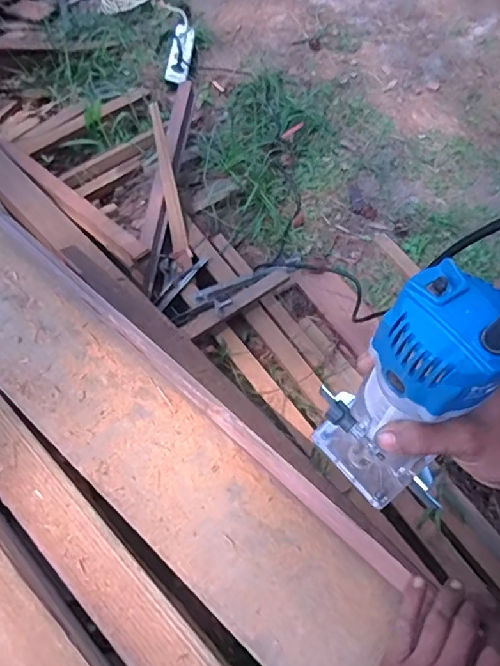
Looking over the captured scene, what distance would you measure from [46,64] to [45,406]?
3.671 feet

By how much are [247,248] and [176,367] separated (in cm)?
61.4

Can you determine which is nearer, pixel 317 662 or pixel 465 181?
pixel 317 662

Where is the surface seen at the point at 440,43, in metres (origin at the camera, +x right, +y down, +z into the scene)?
(0.531, -0.808, 1.427)

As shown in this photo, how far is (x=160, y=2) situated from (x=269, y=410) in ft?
4.456

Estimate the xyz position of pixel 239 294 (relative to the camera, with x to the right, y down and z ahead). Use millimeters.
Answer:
(-19, -70, 920)

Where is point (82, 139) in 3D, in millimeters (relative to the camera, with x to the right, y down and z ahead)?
(-398, -462, 1216)

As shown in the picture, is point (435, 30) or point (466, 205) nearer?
point (466, 205)

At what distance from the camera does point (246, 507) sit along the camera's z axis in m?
0.531

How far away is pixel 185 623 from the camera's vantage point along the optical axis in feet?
1.728

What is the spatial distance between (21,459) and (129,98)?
954 mm

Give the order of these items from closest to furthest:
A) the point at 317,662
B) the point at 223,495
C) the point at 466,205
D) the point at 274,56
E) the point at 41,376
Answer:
the point at 317,662, the point at 223,495, the point at 41,376, the point at 466,205, the point at 274,56

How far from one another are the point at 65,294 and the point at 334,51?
3.894 ft

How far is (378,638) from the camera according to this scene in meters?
0.479

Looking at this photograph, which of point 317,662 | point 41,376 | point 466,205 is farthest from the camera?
point 466,205

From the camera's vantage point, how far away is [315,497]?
0.508 m

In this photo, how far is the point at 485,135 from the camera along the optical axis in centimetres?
125.6

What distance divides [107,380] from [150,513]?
159 mm

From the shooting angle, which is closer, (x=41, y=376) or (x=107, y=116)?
(x=41, y=376)

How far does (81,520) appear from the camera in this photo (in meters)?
0.570

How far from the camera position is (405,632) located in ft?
1.417

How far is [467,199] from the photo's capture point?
1.161 metres

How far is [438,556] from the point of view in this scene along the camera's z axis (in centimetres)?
76.9
